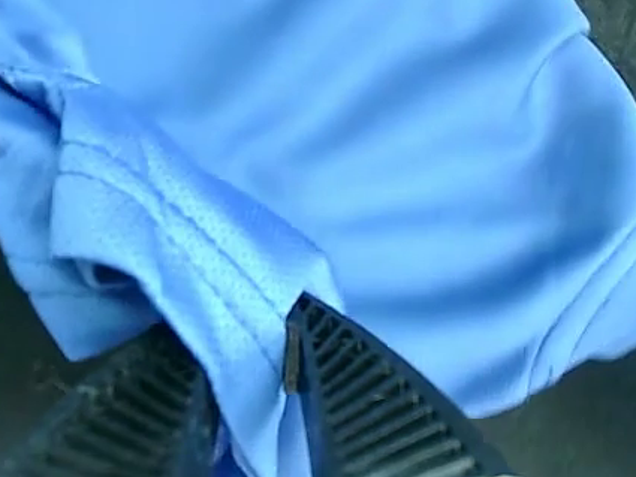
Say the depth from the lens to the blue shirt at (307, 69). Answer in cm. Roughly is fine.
It's about 15 cm away.
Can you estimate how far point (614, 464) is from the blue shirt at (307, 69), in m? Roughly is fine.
They're about 0.16 m apart.
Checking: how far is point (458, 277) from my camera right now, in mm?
Depth: 172 mm.
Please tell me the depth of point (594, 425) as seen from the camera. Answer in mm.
217 mm from the camera.
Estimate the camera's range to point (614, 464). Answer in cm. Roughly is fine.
That's 22 cm.
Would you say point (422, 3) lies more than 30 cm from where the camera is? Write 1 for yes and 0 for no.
0
